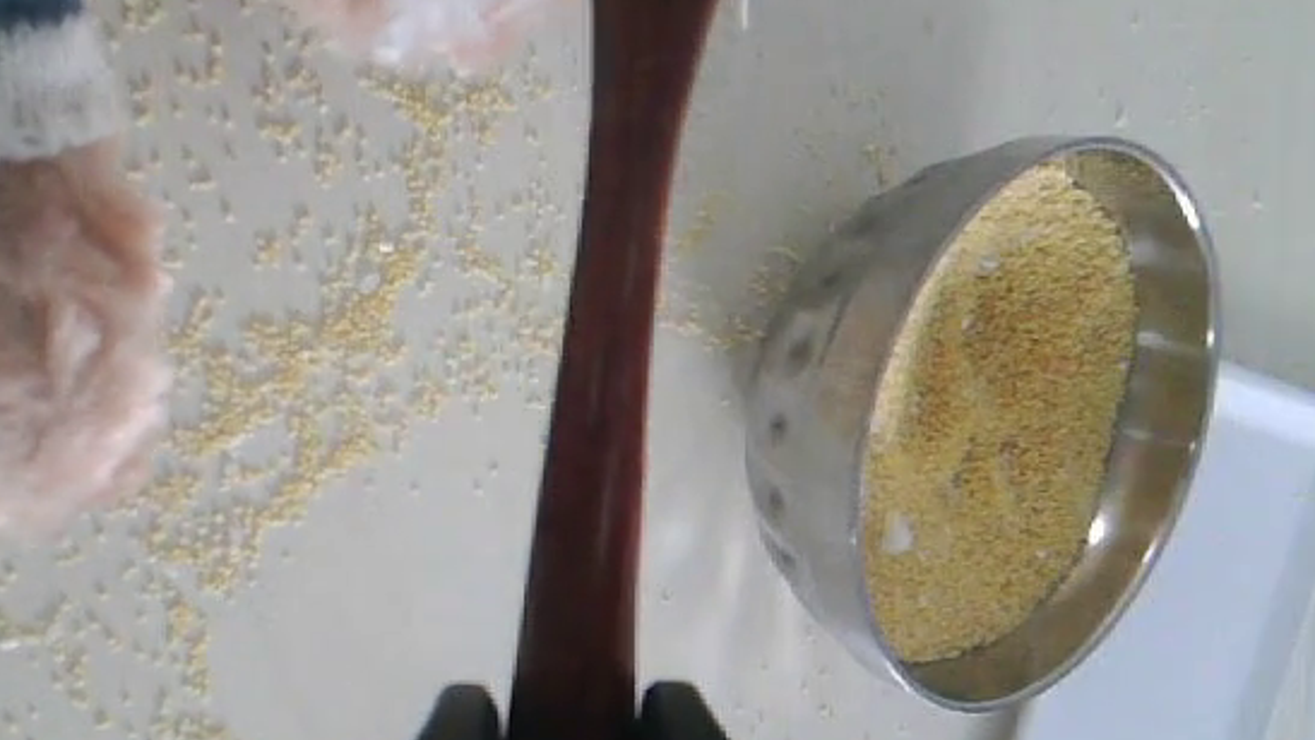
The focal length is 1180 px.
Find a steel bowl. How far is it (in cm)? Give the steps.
Location: (835, 327)
Edges: (851, 651), (1124, 143)
Span in the image = sqrt((1124 - 851)^2 + (651 - 143)^2) = 577 px
True span ≈ 13.4 cm
Distance = focal length * true span / span in the image = 1180 * 13.4 / 577 = 27.4 cm
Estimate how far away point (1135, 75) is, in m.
0.378
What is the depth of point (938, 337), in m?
0.304
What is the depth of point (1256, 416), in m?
0.469
